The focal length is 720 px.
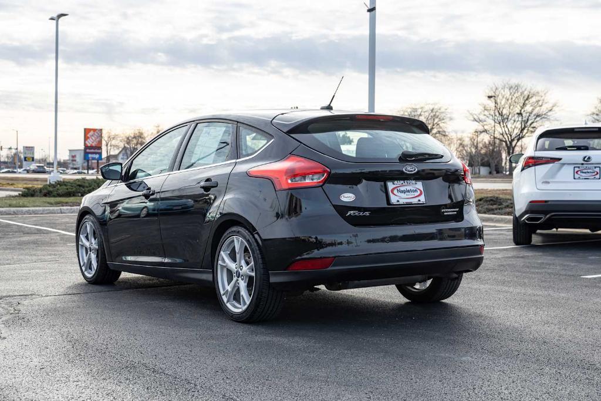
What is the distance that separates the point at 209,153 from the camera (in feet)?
19.2

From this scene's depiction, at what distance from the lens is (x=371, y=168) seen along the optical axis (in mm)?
4996

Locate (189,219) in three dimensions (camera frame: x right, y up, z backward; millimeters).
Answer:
(-879, -153, -5730)

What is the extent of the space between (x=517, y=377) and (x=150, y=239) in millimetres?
3489

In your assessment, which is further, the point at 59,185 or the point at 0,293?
the point at 59,185

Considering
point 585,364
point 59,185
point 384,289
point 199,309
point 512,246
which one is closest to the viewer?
point 585,364

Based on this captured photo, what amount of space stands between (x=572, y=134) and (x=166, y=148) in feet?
19.8

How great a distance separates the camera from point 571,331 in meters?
4.99

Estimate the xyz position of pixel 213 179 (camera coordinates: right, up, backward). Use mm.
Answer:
(-659, 156, -5520)

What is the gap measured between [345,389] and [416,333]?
4.66ft

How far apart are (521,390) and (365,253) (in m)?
1.53

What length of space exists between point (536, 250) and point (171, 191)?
238 inches

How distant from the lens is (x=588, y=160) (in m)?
9.73

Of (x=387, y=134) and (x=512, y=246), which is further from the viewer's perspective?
(x=512, y=246)

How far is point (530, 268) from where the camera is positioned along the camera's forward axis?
8.23 meters

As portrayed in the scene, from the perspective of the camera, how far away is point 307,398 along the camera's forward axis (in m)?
3.52

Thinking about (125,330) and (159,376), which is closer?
(159,376)

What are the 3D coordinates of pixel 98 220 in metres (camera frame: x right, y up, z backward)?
(-1.97, -0.19, -7.07)

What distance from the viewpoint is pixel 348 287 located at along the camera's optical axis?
506 cm

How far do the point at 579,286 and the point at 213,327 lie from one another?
374 cm

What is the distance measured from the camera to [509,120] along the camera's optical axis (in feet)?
227

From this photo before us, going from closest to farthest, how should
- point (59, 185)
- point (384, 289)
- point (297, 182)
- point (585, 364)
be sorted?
point (585, 364), point (297, 182), point (384, 289), point (59, 185)

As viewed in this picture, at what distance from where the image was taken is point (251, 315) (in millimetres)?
5148
